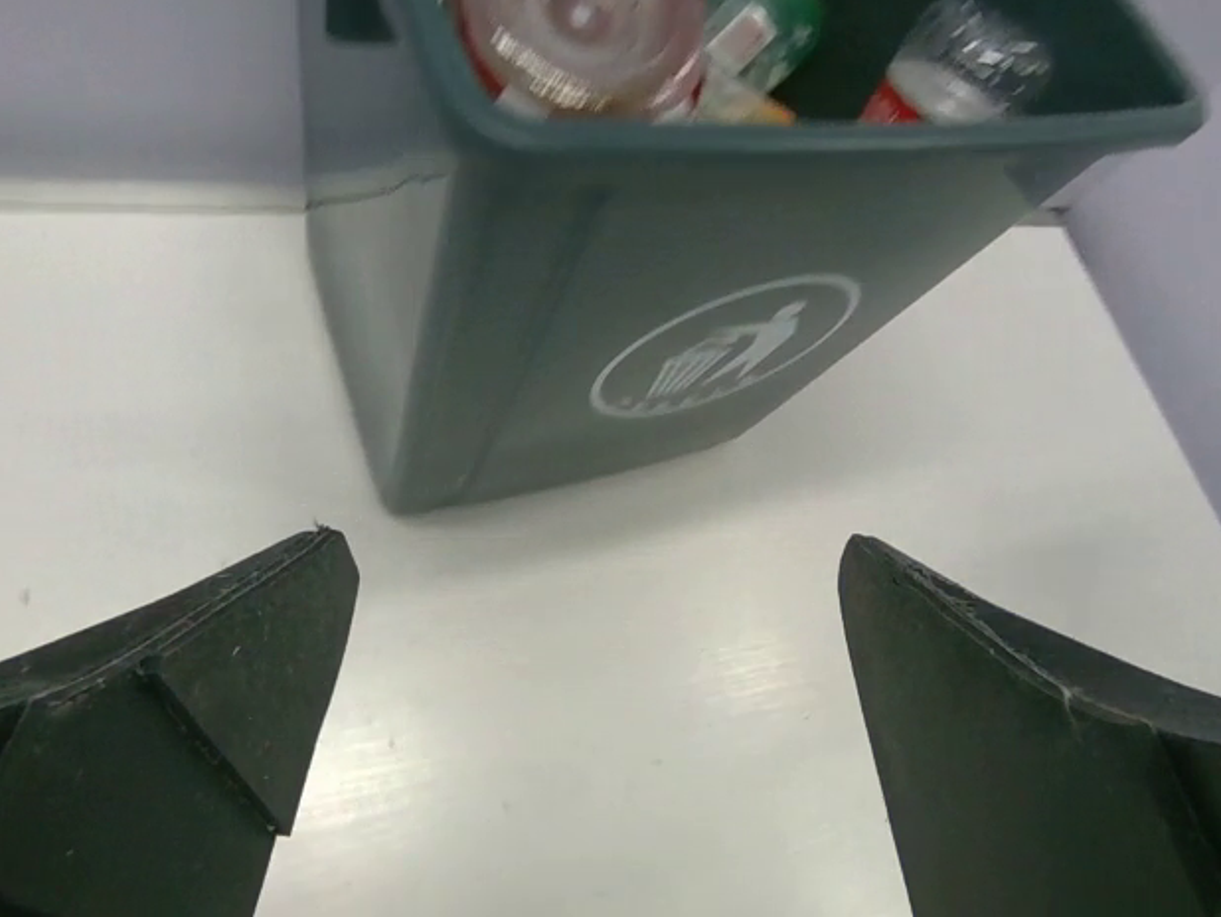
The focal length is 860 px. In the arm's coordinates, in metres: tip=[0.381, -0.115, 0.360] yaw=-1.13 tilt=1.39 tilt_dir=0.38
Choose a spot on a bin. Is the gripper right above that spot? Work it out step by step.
Bin: at (599, 279)
Going straight down, the gripper lands at: (388, 785)
Offset right in the picture ≈ 0.025 m
Offset up in the picture ≈ 0.130 m
Picture right, in the arm's axes = (cos(yaw), sin(yaw)) = (cos(-1.13), sin(-1.13)) = (0.427, -0.904)
Picture up, in the arm's axes = (-sin(yaw), cos(yaw)) = (0.904, 0.427)
Move = offset right × picture right + offset up × picture up = 0.025 × (0.427, -0.904) + 0.130 × (0.904, 0.427) = (0.128, 0.033) m
Goal = tip + move = (0.381, -0.115) + (0.128, 0.033) = (0.509, -0.082) m
Length of the move = √(0.128² + 0.033²) = 0.132 m
Lined up (within 0.02 m)? 0.132 ≥ 0.02, so no
